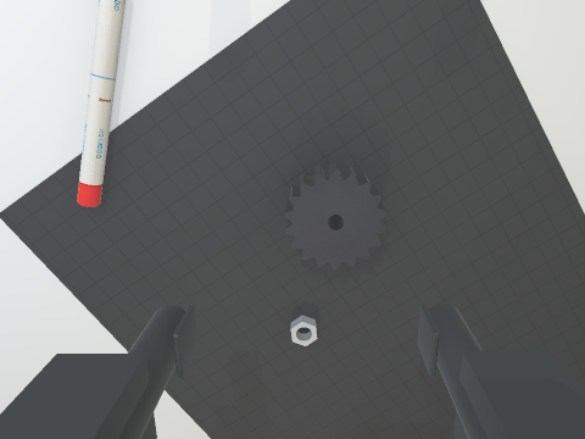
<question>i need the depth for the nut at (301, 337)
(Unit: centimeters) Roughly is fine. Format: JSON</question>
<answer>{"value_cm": 23}</answer>
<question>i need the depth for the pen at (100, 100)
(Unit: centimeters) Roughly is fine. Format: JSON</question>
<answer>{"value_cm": 19}</answer>
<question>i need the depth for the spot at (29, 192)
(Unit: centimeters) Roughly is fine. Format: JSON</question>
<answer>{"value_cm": 22}</answer>
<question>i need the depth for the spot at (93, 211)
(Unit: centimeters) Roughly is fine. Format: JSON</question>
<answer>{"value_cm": 22}</answer>
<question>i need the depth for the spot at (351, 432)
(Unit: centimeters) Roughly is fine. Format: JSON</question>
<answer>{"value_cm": 26}</answer>
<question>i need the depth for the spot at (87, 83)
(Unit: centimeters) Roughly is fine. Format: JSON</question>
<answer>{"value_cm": 20}</answer>
